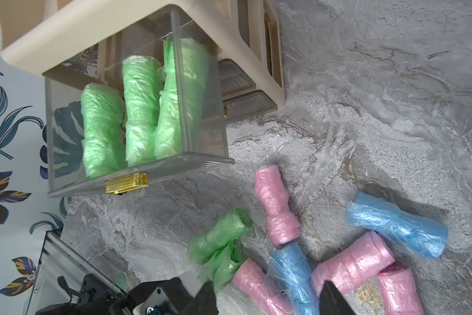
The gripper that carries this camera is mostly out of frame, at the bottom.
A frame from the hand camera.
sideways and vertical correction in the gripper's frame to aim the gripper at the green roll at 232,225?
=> 57 mm to the left / 144 mm down
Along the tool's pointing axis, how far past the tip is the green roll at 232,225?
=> 207 mm
